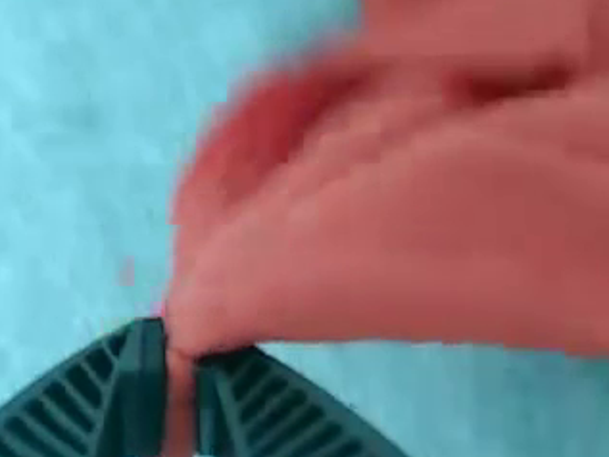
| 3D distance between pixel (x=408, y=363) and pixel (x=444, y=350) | 1.3cm |
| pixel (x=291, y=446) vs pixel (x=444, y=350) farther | Pixel (x=444, y=350) |
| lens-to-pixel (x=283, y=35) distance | 30.4cm |
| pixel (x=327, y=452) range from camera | 10.2cm |
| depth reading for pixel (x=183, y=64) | 30.8cm |
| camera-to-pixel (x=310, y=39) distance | 30.3cm |
